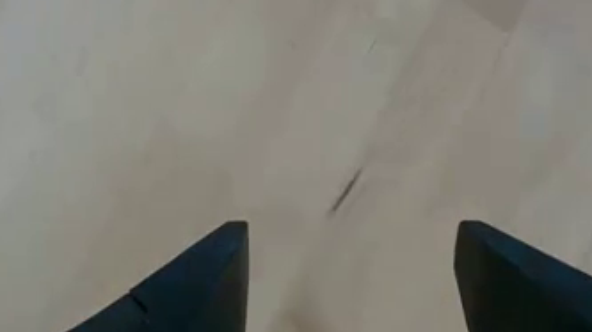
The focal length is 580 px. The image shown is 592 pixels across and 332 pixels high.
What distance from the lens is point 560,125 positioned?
12.71 inches

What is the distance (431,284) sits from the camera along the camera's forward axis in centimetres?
30.6

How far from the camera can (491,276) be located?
0.087 m

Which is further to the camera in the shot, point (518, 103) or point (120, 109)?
point (518, 103)

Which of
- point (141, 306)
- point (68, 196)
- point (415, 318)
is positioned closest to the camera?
point (141, 306)

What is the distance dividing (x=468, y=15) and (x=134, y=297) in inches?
11.29

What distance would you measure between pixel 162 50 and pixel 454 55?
0.156 meters

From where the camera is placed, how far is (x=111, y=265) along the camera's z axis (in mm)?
278

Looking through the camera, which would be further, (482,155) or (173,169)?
(482,155)

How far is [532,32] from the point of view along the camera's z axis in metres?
0.322

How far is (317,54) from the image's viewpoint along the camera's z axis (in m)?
0.299

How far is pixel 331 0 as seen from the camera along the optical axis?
302 mm

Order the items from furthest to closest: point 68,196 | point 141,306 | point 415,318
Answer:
point 415,318
point 68,196
point 141,306

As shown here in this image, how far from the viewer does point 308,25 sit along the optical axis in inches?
11.78

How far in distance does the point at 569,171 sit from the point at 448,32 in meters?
0.104

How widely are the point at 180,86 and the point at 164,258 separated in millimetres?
85

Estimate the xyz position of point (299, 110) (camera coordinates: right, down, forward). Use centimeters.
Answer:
(0.2, -2.9, 29.7)

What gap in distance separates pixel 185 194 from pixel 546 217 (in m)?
0.197

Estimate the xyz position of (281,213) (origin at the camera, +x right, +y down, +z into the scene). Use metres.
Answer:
(-0.007, 0.024, 0.293)

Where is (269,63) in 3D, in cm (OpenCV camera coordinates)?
(-1.4, -5.3, 29.5)

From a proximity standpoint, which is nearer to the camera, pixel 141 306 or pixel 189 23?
pixel 141 306

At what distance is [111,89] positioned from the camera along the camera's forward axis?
281 mm

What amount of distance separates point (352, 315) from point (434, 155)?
95mm
